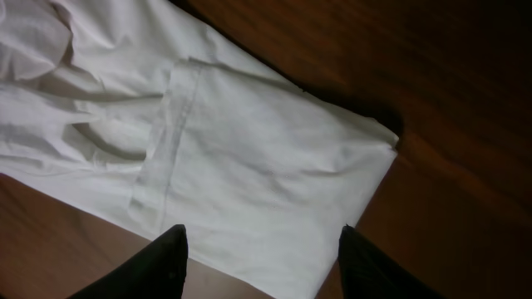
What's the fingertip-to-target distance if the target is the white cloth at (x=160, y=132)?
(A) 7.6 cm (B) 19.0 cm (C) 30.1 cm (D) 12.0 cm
B
